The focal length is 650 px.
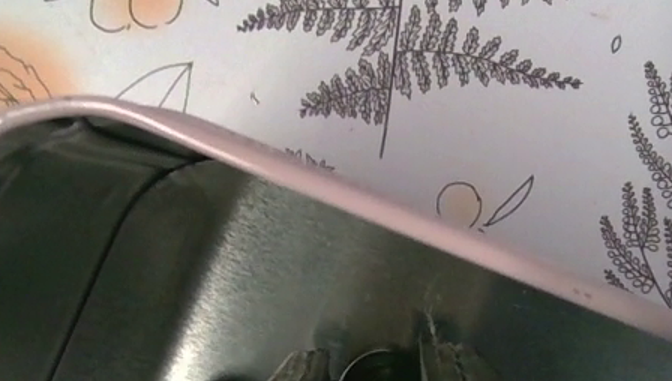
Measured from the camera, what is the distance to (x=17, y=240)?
0.081 metres

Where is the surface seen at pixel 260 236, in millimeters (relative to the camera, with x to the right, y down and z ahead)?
(-13, 8, 111)

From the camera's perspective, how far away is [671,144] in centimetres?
11.0

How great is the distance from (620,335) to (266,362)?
59 mm

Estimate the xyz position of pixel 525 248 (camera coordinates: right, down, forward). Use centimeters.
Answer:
(3.3, 1.0, 11.1)

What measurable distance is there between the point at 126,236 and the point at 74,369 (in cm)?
2.4

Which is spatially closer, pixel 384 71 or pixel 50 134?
pixel 50 134

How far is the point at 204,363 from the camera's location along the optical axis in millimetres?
111

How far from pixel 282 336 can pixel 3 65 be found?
7.2 centimetres

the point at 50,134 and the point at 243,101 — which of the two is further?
the point at 243,101

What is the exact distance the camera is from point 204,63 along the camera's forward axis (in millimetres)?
118

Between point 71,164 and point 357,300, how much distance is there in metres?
0.050

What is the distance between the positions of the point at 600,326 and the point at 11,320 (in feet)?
0.288

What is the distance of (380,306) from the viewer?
0.108m

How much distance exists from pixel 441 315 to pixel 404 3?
0.056m

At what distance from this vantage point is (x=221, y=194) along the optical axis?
11.1cm

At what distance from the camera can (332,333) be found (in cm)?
10.9

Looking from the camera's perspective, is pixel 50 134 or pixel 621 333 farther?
pixel 621 333

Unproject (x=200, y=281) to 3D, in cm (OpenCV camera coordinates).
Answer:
(-2.3, 1.5, 11.2)

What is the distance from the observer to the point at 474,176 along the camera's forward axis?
0.369ft

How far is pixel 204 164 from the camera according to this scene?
11.2 cm
